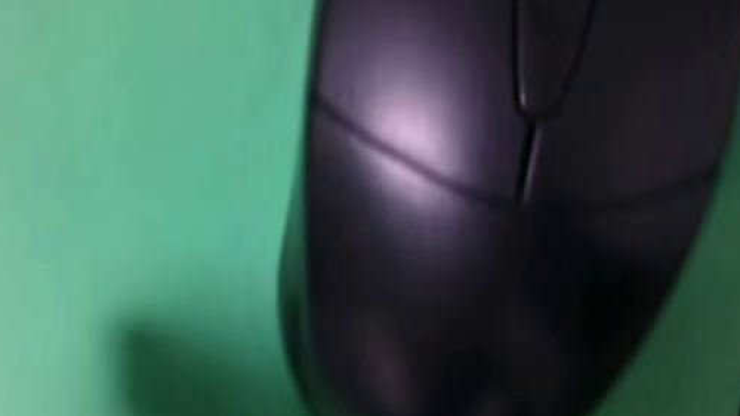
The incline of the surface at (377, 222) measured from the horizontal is 21°.
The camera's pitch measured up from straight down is 13°.
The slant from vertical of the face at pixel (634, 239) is 79°.
